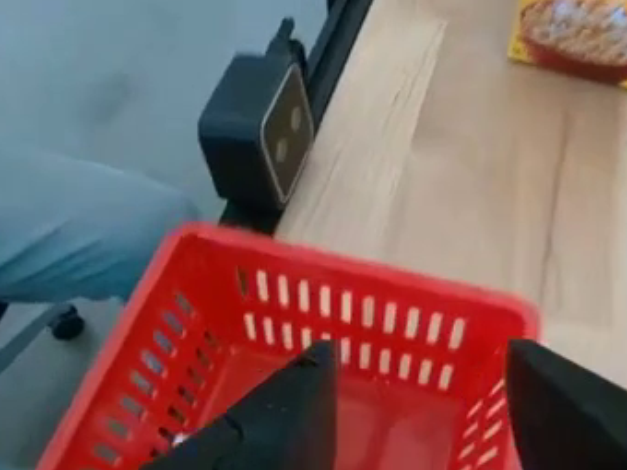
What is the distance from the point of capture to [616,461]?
6.4 cm

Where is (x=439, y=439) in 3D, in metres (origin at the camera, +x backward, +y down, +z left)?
(-0.195, 0.069, -0.042)

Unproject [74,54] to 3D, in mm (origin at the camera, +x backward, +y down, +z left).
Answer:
(-1635, -470, 620)

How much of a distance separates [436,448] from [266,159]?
119 millimetres

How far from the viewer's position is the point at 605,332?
0.213 metres

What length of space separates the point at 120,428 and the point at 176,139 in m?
1.315

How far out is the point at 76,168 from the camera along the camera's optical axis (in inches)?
25.32

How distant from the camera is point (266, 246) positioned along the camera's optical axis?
181 millimetres

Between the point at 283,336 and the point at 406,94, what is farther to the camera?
the point at 406,94

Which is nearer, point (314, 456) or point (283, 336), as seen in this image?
point (314, 456)

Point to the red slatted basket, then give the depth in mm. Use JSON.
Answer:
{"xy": [386, 446], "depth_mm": 195}

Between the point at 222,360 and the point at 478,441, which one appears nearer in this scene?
the point at 478,441

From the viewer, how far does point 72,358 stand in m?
1.064

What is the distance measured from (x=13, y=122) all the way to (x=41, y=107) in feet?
0.237

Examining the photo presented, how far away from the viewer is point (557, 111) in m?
0.281

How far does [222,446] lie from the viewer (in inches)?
2.59

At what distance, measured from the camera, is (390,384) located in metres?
0.207
